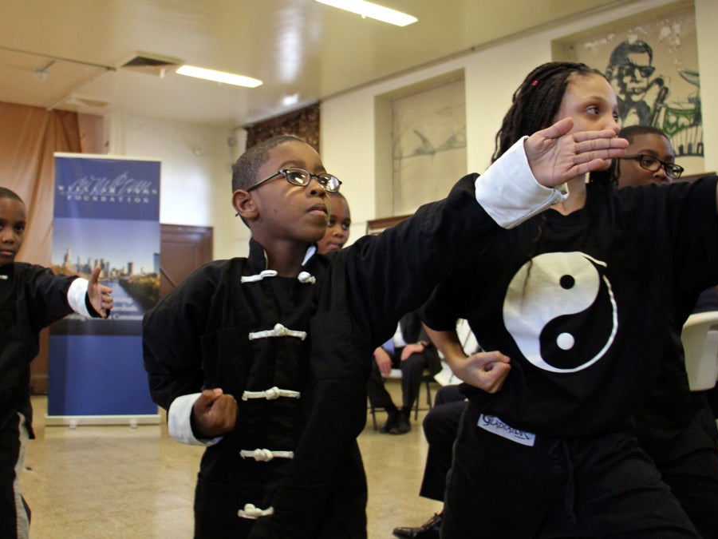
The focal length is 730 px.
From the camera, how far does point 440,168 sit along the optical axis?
9.59 metres

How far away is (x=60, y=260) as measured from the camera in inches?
254

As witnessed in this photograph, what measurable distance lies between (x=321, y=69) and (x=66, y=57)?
3.20 m

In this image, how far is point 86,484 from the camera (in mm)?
4197

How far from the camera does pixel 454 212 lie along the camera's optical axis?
4.41 ft

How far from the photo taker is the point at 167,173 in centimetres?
1190

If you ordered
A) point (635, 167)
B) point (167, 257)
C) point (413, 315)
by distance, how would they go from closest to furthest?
point (635, 167)
point (413, 315)
point (167, 257)

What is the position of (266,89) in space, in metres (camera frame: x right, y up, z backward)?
(-1.33, 2.57, -10.32)

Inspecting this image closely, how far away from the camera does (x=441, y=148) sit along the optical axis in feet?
31.5

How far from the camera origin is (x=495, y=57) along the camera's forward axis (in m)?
8.62

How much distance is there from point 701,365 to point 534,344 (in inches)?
70.4

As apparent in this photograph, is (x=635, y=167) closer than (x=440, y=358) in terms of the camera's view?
Yes

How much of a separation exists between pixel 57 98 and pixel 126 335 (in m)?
5.60

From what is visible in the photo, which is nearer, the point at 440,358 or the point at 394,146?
the point at 440,358

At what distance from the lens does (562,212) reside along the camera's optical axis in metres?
1.67

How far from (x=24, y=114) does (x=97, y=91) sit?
4.54 feet

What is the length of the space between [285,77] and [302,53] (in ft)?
3.26

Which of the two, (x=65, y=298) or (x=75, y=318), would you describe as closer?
(x=65, y=298)

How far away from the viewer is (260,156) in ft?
5.73

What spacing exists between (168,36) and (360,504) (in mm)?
7633

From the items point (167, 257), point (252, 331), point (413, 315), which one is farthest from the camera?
point (167, 257)

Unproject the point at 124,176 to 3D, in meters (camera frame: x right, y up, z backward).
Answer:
(-2.22, 0.88, -6.72)

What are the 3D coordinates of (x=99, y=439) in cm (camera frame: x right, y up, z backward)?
(-212, -139, -579)
